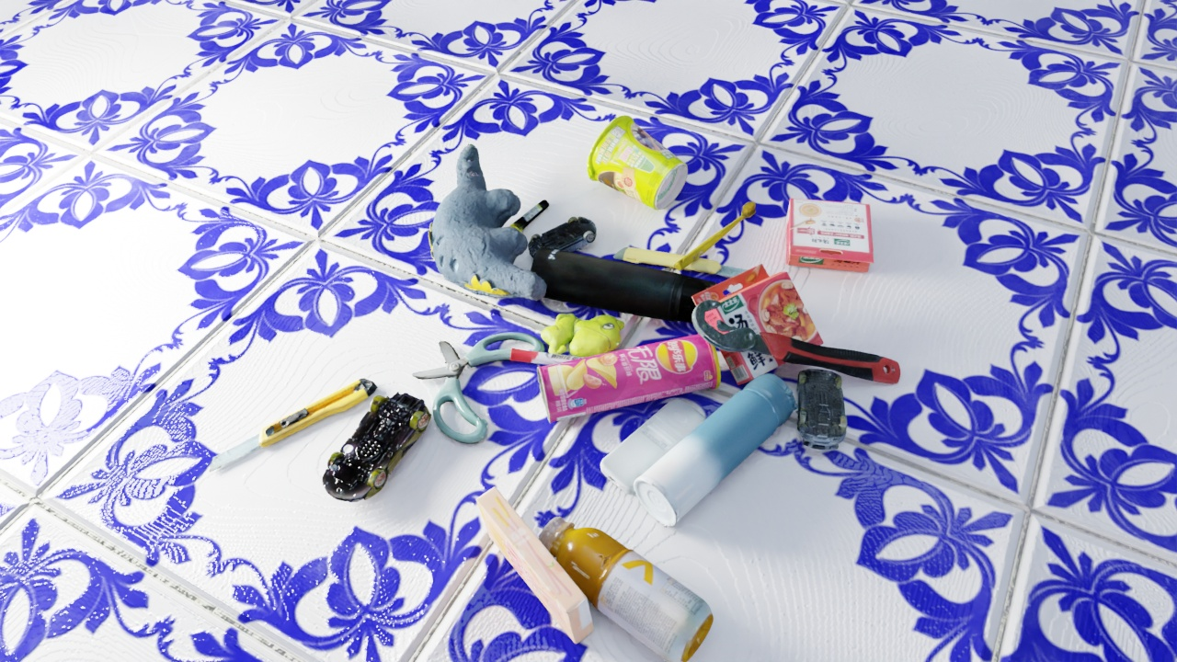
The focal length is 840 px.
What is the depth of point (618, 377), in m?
0.977
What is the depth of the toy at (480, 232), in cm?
116.7
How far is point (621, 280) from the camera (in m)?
1.094
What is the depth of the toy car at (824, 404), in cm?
99.4
